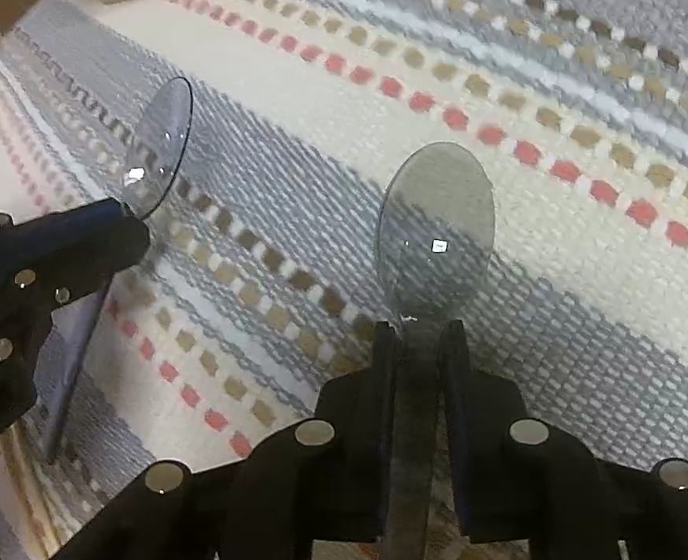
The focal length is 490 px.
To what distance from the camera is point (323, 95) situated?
0.16m

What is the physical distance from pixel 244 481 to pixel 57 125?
0.24m

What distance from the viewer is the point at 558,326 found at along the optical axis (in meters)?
0.12

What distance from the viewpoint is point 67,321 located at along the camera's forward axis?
191mm

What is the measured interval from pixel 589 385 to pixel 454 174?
0.241ft

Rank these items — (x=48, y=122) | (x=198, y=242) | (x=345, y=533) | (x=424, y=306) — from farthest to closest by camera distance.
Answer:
(x=48, y=122), (x=198, y=242), (x=424, y=306), (x=345, y=533)

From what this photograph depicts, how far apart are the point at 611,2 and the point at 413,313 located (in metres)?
0.13

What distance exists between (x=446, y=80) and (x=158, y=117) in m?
0.12

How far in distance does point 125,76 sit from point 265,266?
137 millimetres

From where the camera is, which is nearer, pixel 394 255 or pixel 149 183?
pixel 394 255

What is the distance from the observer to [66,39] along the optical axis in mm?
246

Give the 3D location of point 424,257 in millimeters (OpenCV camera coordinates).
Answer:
(23, -6, 140)

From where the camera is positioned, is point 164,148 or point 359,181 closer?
point 359,181

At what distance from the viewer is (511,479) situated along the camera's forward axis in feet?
0.24

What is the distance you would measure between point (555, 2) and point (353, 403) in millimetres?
148

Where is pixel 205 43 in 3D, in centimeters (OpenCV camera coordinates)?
(-6.6, -10.3, 19.4)

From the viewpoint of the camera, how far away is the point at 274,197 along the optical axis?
16.3 cm

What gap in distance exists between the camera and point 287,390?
0.15 m

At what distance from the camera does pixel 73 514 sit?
0.571 ft

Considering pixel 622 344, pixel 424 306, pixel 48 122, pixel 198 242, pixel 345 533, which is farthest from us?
pixel 48 122

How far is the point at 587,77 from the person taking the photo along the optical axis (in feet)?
0.43

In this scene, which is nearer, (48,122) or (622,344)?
(622,344)

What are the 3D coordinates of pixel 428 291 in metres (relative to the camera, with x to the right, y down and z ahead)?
(0.024, 0.003, 0.138)
